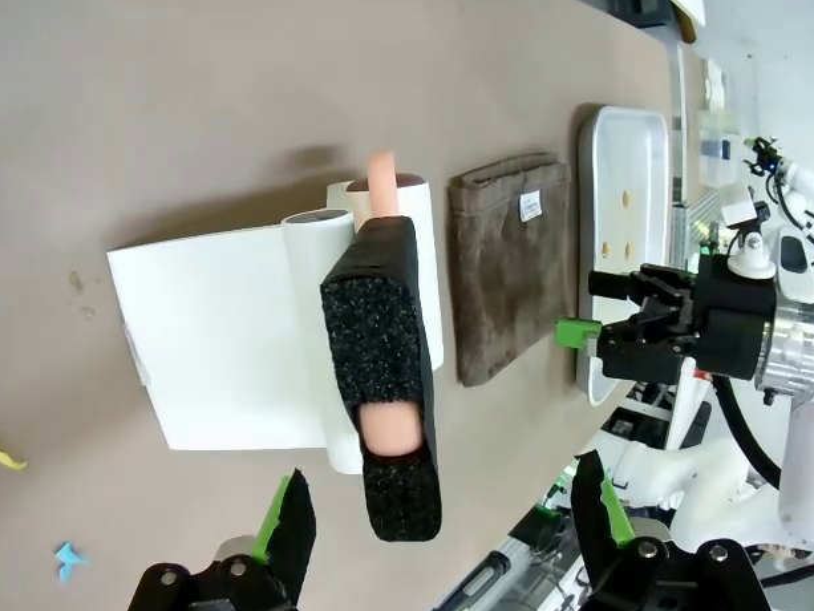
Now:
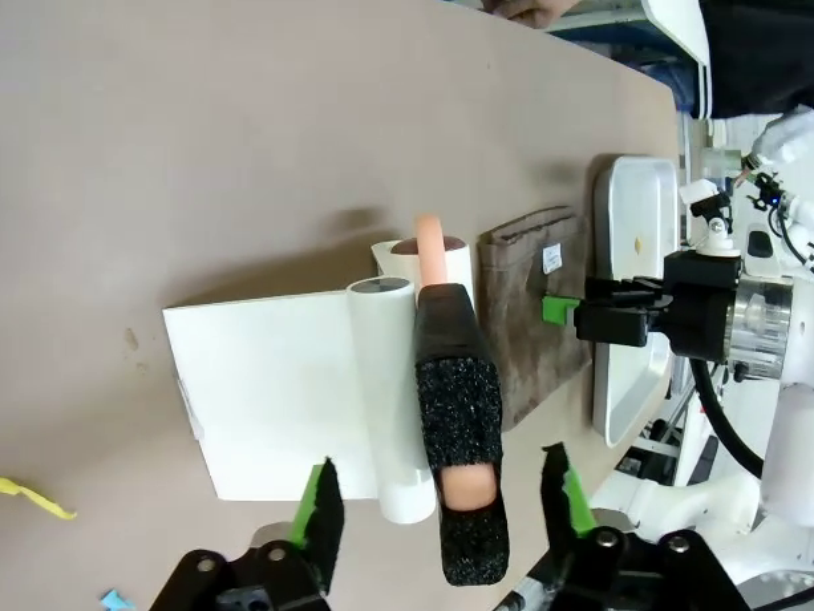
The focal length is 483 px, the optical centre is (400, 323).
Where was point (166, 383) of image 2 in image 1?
[112, 327]
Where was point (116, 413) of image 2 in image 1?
[61, 359]
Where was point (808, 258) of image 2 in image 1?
[804, 225]
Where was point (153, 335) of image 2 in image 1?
[97, 278]
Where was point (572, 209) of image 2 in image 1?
[553, 156]
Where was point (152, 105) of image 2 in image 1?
[97, 49]
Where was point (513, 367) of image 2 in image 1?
[487, 317]
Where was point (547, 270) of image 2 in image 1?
[525, 217]
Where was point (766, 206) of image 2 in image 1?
[764, 171]
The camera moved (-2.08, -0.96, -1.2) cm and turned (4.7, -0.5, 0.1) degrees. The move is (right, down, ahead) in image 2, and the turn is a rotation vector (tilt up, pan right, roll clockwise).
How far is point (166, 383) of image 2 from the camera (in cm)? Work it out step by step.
Match in image 1: (112, 327)
Lens distortion: too large to triangulate
Depth by eye ≈ 20.2 cm
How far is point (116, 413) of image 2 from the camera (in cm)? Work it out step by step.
Match in image 1: (61, 359)
Lens distortion: too large to triangulate
Depth by eye ≈ 18.6 cm
